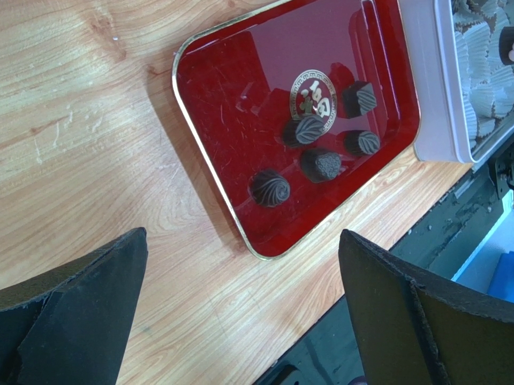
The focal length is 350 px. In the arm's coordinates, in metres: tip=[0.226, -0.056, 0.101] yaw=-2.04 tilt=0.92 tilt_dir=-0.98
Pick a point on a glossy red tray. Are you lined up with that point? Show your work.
Glossy red tray: pixel (293, 51)
Where the gripper would land if it went straight down: (163, 210)
Error right in the image ≈ 0.107 m
Error up in the image ≈ 0.119 m
Image right, in the arm's axes = (cos(yaw), sin(yaw)) = (cos(-2.04), sin(-2.04)) = (-0.452, -0.892)
Image up, in the arm's axes = (-sin(yaw), cos(yaw)) = (0.892, -0.452)
Move = error right × image right + error up × image up = 0.107 × (-0.452, -0.892) + 0.119 × (0.892, -0.452) = (0.058, -0.149) m
Goal = tip + move = (0.226, -0.056) + (0.058, -0.149) = (0.284, -0.205) m
Length of the move = √(0.058² + (-0.149)²) = 0.160 m
Lined up (within 0.02 m)? 0.160 ≥ 0.02, so no
